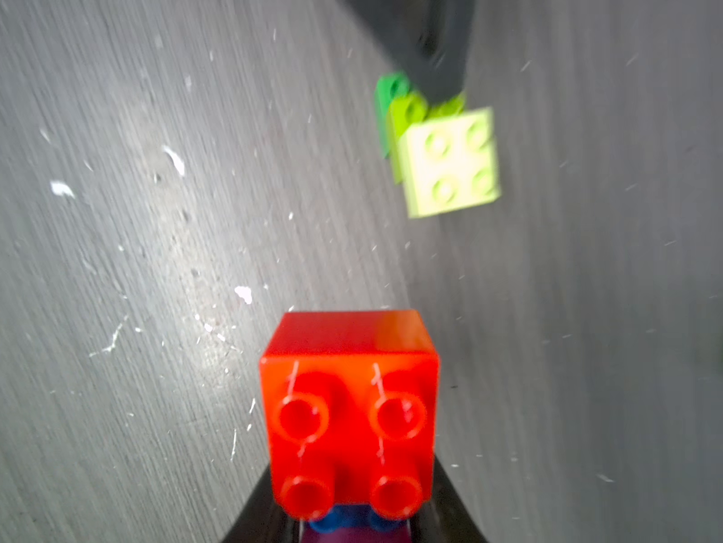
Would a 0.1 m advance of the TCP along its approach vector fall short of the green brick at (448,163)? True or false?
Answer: False
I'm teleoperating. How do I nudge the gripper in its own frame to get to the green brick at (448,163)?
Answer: 0.03 m to the right, then 0.07 m up, then 0.06 m forward
